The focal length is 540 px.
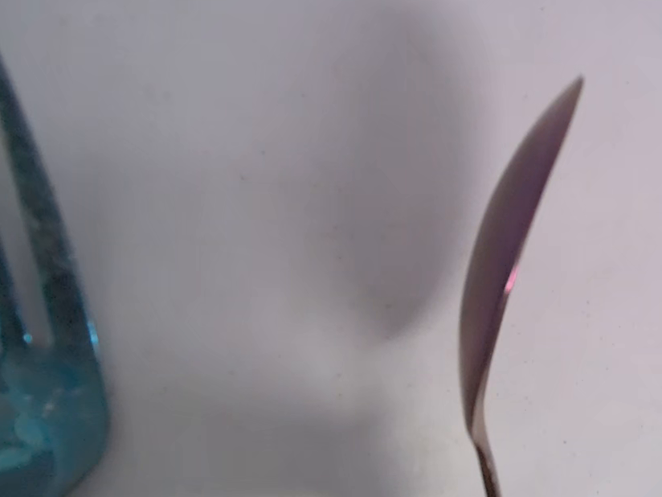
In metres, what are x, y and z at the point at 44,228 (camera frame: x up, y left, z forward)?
(0.002, 0.039, 0.090)

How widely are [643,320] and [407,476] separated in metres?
0.08

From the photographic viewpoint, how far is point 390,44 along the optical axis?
0.11 metres

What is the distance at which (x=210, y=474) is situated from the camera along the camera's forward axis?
0.323ft

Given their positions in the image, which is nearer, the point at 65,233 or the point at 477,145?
the point at 65,233

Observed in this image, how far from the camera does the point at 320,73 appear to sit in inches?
4.04

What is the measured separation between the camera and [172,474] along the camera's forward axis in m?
0.10

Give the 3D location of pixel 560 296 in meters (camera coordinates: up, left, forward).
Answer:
(-0.011, -0.056, 0.122)

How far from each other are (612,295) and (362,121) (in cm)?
7.9

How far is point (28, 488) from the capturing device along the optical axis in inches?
3.51

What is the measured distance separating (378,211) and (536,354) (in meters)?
0.05

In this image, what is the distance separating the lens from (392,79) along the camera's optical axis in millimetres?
107

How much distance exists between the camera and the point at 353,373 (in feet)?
0.35

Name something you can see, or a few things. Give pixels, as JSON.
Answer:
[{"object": "purple spoon", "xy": [500, 252]}]

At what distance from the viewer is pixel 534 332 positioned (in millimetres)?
120

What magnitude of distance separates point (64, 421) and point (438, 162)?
2.95 inches
